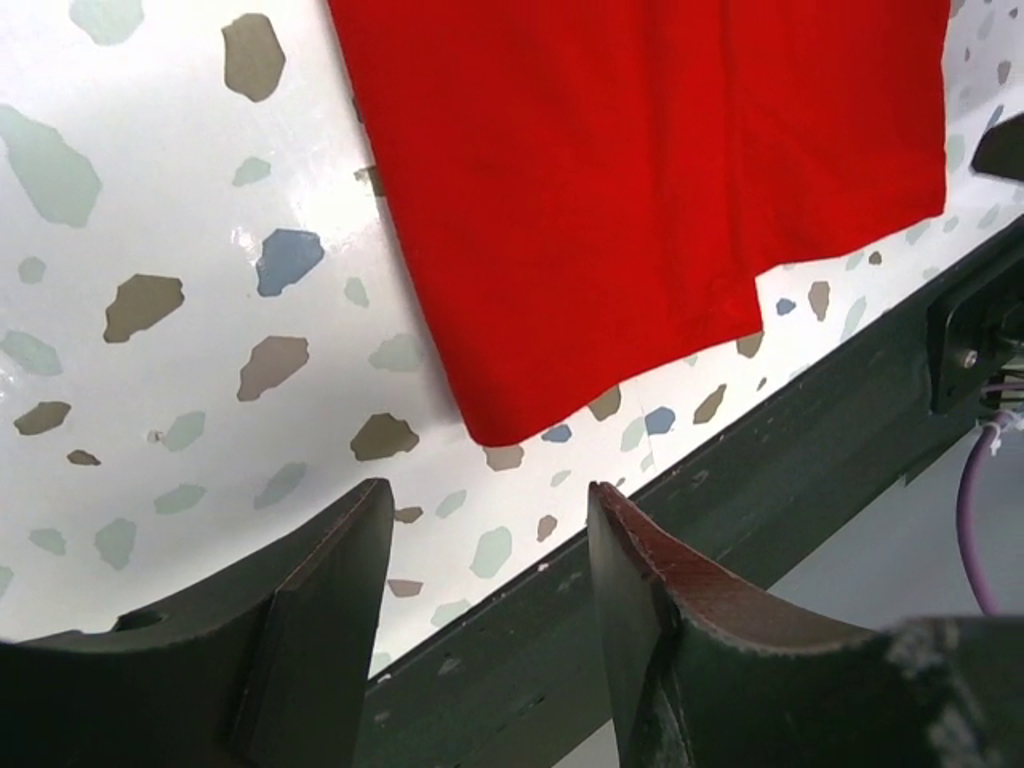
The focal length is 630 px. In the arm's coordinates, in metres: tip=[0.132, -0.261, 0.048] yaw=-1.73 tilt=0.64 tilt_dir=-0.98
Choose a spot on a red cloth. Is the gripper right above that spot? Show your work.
Red cloth: at (596, 167)
Where the gripper would land: (423, 420)
Gap right in the image ≈ 0.054 m
Gap up in the image ≈ 0.069 m
Image right, in the arm's axes = (cos(yaw), sin(yaw)) = (cos(-1.73), sin(-1.73)) = (-0.159, -0.987)
Image up, in the arm's axes = (-sin(yaw), cos(yaw)) = (0.987, -0.159)
Move = gap right · image right + gap up · image up = 0.054 · (-0.159, -0.987) + 0.069 · (0.987, -0.159) = (0.060, -0.064) m
Target = tip + move = (0.132, -0.261) + (0.060, -0.064) = (0.192, -0.325) m
Length of the move = √(0.060² + (-0.064)²) = 0.088 m
Lined up (within 0.02 m)? 0.088 ≥ 0.02, so no
